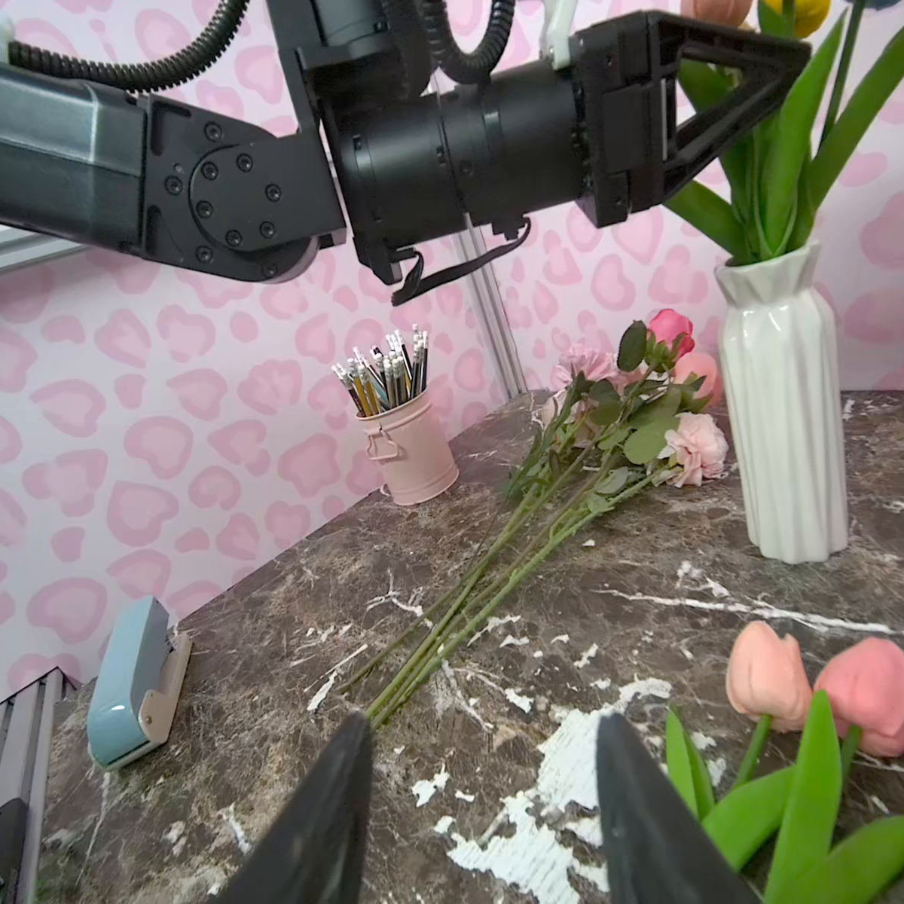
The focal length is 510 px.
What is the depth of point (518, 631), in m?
0.366
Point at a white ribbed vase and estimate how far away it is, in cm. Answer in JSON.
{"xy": [784, 409], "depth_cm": 29.0}
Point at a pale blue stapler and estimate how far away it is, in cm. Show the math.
Pixel: (130, 688)
Opposite edges: (115, 768), (161, 604)
Apparent span = √((161 − 115)² + (768 − 604)²) = 170 px
True span ≈ 14.0 cm
Distance = focal length × true span / apparent span = 510 × 14.0 / 170 = 42.0 cm
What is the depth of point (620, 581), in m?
0.374
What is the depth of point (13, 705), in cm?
54.5
